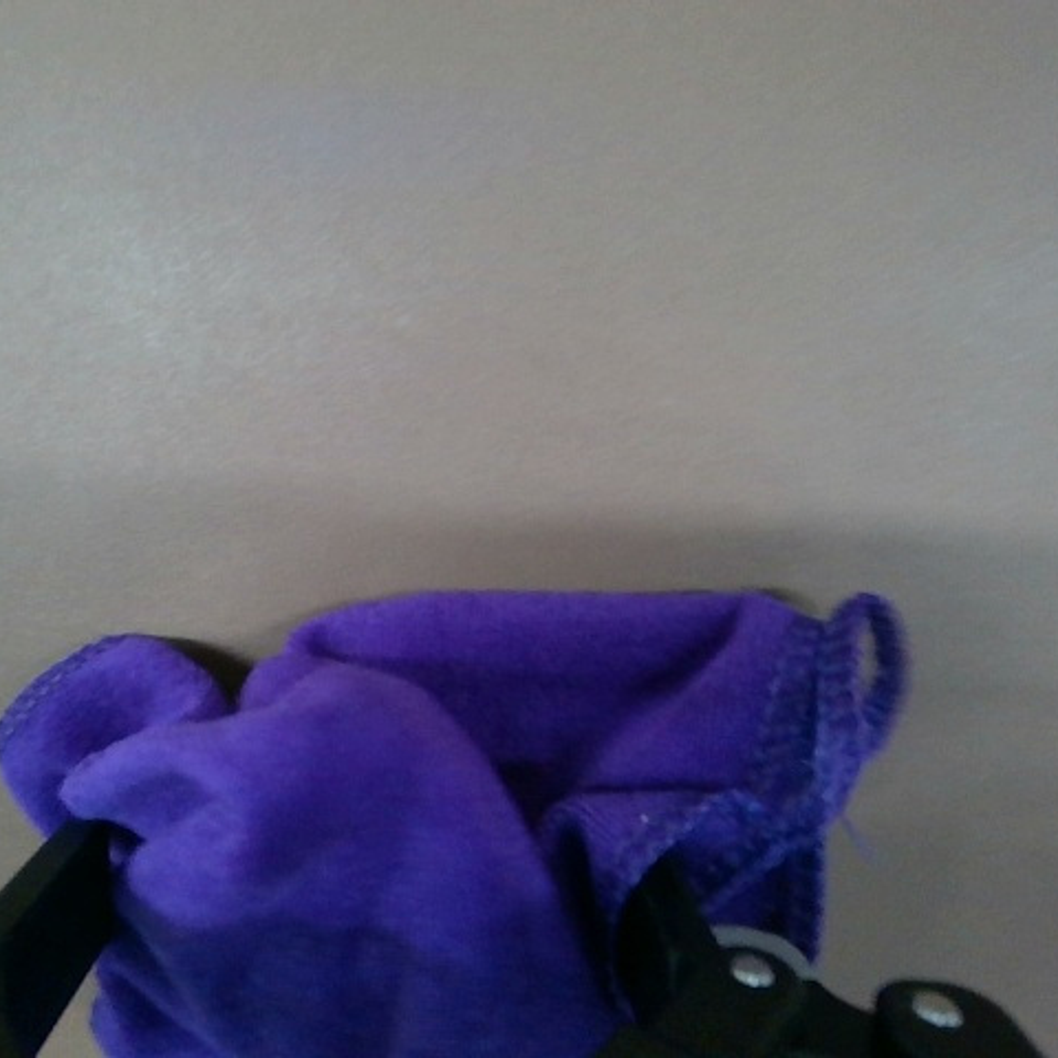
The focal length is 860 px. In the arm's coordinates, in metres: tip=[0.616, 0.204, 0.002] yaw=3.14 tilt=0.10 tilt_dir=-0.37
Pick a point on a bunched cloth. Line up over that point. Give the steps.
Bunched cloth: at (441, 728)
Going straight down, the gripper lands at: (368, 842)
Error right in the image ≈ 0.016 m
Error up in the image ≈ 0.030 m
Image right, in the arm's axes = (cos(yaw), sin(yaw)) = (cos(3.14), sin(3.14)) = (-1.000, 0.002)
Image up, in the arm's axes = (-sin(yaw), cos(yaw)) = (-0.002, -1.000)
Move = error right × image right + error up × image up = 0.016 × (-1.000, 0.002) + 0.030 × (-0.002, -1.000) = (-0.016, -0.030) m
New position = tip + move = (0.616, 0.204) + (-0.016, -0.030) = (0.600, 0.174) m
Length of the move = √((-0.016)² + (-0.030)²) = 0.034 m
Lined up before the move (within 0.02 m)? 0.034 ≥ 0.02, so no
